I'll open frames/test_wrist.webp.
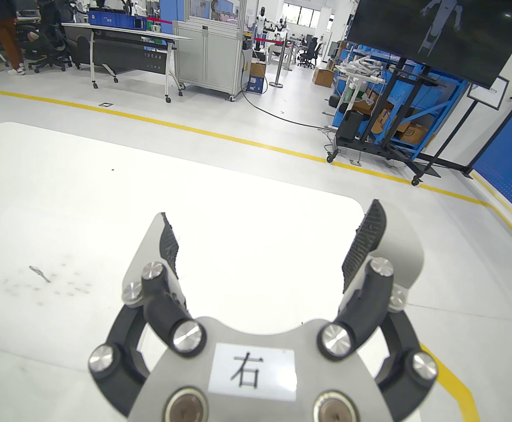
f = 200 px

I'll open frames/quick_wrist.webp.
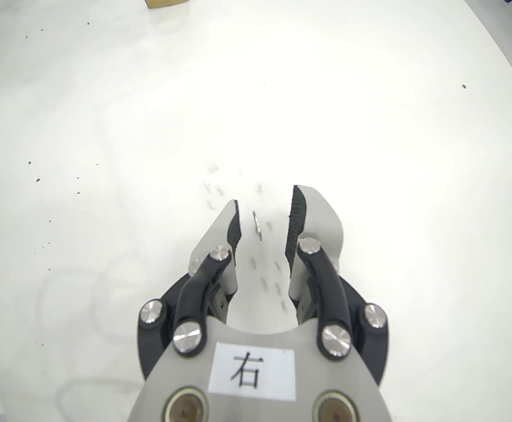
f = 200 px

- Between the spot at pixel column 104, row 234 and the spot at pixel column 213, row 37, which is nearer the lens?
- Between the spot at pixel column 213, row 37 and the spot at pixel column 104, row 234, the one closer to the camera is the spot at pixel column 104, row 234.
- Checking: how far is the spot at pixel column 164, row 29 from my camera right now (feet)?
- The distance from the camera to the spot at pixel column 164, row 29 comes out to 0.6ft.
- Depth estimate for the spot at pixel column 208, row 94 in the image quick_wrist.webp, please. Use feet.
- The z-distance from the camera to the spot at pixel column 208, row 94 in the image quick_wrist.webp is 0.6ft.
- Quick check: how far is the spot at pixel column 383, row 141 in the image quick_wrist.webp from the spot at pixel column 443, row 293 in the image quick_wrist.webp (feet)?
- The distance of the spot at pixel column 383, row 141 in the image quick_wrist.webp from the spot at pixel column 443, row 293 in the image quick_wrist.webp is about 0.4ft.
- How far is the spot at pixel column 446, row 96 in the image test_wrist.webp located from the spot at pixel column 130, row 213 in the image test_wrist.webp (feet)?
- Straight-line distance, the spot at pixel column 446, row 96 in the image test_wrist.webp to the spot at pixel column 130, row 213 in the image test_wrist.webp: 10.7ft.
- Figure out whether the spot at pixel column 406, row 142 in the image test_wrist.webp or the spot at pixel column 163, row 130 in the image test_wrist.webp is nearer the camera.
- Between the spot at pixel column 163, row 130 in the image test_wrist.webp and the spot at pixel column 406, row 142 in the image test_wrist.webp, the one that comes first in depth is the spot at pixel column 163, row 130 in the image test_wrist.webp.
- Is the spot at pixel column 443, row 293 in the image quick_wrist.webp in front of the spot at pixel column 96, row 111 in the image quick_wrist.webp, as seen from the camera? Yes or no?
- Yes
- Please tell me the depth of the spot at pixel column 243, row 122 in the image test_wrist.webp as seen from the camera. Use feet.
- Relative to the camera, the spot at pixel column 243, row 122 in the image test_wrist.webp sits at a depth of 8.2ft.
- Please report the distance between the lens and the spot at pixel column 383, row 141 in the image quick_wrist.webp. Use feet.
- Along the camera's viewing axis, the spot at pixel column 383, row 141 in the image quick_wrist.webp is 0.5ft out.
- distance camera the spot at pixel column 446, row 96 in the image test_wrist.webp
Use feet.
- Looking through the camera, the spot at pixel column 446, row 96 in the image test_wrist.webp is about 6.8ft away.
